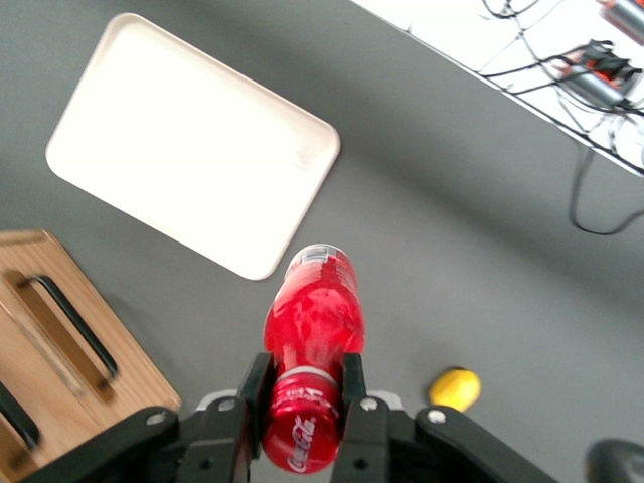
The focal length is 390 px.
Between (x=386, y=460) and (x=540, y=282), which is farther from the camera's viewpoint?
(x=540, y=282)

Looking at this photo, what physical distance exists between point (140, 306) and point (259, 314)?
18.8cm

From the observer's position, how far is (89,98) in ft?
1.901

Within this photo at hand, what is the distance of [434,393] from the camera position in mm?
621

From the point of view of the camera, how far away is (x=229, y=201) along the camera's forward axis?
1.964ft

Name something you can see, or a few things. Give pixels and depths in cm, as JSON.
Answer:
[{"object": "bottle", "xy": [315, 331], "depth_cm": 15.6}]

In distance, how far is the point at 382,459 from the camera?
0.256 feet

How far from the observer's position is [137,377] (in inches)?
22.05

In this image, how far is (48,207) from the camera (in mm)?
592

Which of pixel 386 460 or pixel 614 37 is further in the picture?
pixel 614 37

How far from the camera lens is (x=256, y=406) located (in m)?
0.118

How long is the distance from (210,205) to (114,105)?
0.209 m

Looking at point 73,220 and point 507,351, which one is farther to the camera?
point 507,351

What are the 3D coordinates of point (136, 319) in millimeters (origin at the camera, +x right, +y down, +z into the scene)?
(-302, 123, 611)

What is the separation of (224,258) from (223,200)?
8.9cm

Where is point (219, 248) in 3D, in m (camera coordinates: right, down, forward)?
(-0.166, 0.010, 0.604)

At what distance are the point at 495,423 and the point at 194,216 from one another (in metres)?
0.597

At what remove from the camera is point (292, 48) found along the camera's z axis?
0.584 metres
